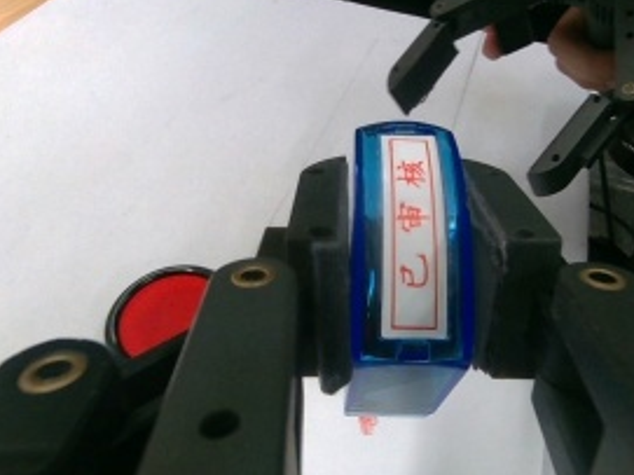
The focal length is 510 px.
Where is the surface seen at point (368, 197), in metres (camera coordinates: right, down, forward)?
(0.011, -0.008, 0.102)

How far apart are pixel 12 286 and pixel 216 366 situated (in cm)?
27.9

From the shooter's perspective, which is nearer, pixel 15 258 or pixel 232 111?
pixel 15 258

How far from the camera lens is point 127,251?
1.020 feet

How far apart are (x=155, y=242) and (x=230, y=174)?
0.233 feet

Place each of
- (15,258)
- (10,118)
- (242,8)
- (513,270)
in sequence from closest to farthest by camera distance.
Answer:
(513,270) < (15,258) < (10,118) < (242,8)

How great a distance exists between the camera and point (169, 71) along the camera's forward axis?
0.430 m

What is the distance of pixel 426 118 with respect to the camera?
0.399 m

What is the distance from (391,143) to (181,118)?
0.314 metres

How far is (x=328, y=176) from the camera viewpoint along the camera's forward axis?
0.354 feet

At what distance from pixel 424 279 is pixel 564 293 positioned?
0.091 ft

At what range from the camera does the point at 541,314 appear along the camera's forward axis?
8.2cm

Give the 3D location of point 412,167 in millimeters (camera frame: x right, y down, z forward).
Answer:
(20, -14, 104)

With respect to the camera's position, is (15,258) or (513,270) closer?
(513,270)

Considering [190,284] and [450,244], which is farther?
[190,284]

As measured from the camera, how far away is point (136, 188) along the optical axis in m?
0.345

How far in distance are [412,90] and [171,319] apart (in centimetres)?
16.5

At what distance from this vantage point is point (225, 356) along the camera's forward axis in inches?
2.51

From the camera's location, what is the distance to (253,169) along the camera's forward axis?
0.358 meters

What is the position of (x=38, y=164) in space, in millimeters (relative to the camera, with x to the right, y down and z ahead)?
(-184, -48, 357)

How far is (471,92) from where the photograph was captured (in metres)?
0.423

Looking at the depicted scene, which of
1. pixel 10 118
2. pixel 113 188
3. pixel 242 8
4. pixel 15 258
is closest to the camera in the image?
pixel 15 258

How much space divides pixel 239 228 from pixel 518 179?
0.200 metres
